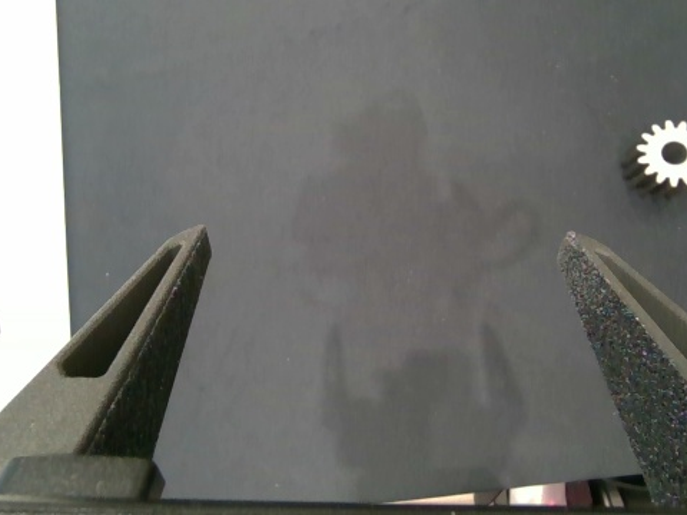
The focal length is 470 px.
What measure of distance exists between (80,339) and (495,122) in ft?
1.000

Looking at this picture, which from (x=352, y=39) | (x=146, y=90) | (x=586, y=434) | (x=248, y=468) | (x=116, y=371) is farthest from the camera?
(x=146, y=90)

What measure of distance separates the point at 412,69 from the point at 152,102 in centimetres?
20.8

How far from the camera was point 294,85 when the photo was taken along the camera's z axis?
35.4 centimetres

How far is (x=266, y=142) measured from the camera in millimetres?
352

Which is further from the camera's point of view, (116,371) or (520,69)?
(520,69)

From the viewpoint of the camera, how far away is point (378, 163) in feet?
1.097

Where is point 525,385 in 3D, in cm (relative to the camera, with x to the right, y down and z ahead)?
(11.7, 8.2, 29.7)

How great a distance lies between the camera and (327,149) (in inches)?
13.49

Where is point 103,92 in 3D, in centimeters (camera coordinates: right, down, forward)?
(-19.8, -13.7, 38.1)

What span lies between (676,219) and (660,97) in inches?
3.26

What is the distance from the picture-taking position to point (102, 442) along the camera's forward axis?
0.068 meters

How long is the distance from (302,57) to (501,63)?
147mm

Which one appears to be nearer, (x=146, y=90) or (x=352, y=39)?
(x=352, y=39)

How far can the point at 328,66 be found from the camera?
35.2 centimetres

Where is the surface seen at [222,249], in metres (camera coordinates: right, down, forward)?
(-0.090, -0.006, 0.346)

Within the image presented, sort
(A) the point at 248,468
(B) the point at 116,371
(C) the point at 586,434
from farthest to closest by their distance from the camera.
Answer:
(A) the point at 248,468 > (C) the point at 586,434 > (B) the point at 116,371

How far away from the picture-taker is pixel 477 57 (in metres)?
0.331

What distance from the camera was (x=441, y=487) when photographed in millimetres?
297

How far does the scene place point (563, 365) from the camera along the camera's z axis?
11.58 inches

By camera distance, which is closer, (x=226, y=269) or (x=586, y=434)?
(x=586, y=434)

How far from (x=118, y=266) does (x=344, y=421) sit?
208mm

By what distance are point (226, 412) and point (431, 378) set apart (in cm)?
14.6
